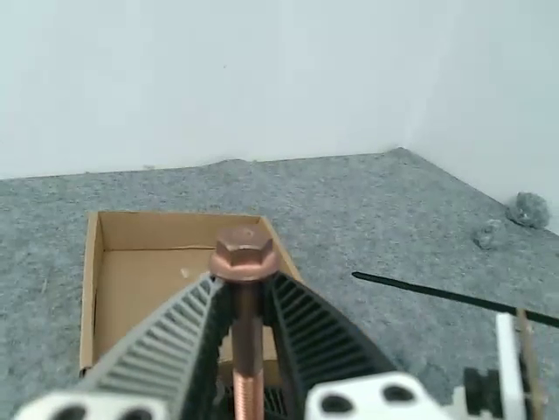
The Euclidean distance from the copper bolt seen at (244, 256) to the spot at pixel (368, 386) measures 46 mm.
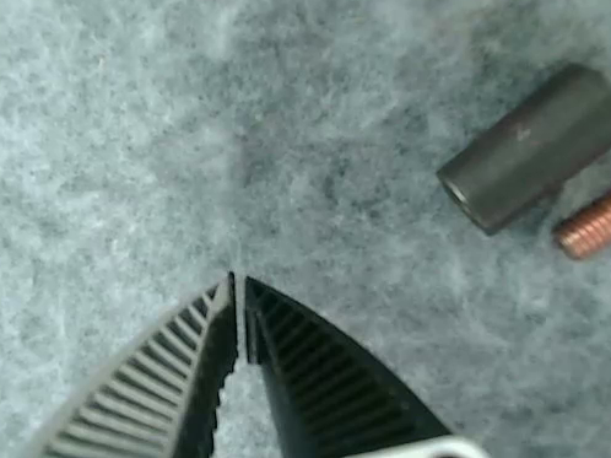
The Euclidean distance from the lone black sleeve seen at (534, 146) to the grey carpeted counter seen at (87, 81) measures 93 mm.
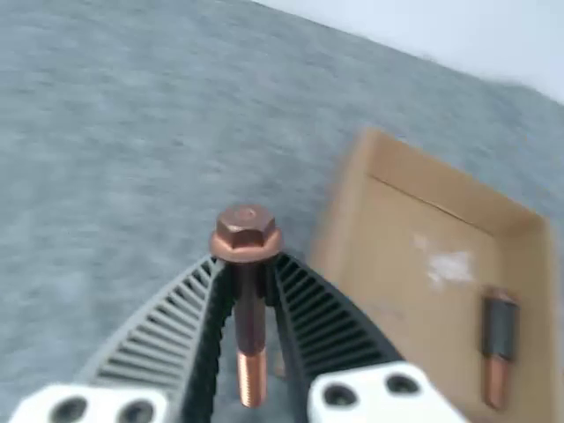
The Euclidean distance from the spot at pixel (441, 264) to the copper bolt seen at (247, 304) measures 191 mm.
